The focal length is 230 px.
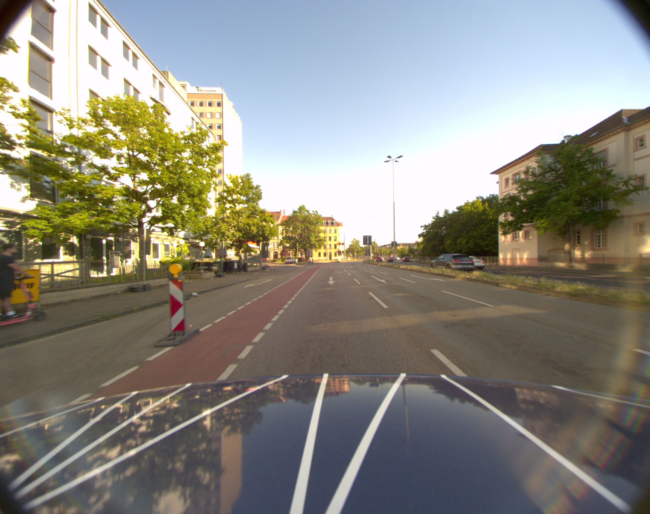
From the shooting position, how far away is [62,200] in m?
11.3

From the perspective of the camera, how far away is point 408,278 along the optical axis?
1586 centimetres

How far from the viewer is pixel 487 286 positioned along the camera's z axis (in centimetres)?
1110

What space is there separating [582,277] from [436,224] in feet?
113

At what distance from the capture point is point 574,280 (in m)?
13.8

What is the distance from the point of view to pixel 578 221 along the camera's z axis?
69.8 feet

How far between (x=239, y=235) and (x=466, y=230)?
36.1 meters

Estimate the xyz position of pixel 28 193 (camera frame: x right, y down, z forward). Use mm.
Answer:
(-14849, -3300, 11393)

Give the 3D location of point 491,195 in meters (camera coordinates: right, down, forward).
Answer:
(37.77, -14.52, 52.19)

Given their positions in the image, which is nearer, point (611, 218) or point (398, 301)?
point (398, 301)

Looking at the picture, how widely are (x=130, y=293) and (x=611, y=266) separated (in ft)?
108

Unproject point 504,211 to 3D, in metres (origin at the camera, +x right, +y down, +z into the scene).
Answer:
(19.56, -5.29, 25.03)

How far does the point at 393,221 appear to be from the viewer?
3019cm

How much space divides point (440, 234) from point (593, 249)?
2182 cm

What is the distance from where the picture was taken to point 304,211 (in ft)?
218

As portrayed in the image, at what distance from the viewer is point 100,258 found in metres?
16.5

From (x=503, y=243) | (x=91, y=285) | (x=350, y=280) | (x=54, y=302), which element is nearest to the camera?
(x=54, y=302)

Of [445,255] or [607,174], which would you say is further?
[445,255]

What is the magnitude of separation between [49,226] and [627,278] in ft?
111

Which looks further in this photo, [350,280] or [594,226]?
[594,226]

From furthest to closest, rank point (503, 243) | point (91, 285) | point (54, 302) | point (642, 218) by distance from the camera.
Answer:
point (503, 243) → point (642, 218) → point (91, 285) → point (54, 302)

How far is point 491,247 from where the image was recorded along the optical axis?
35.6 metres

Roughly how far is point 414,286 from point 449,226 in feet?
123
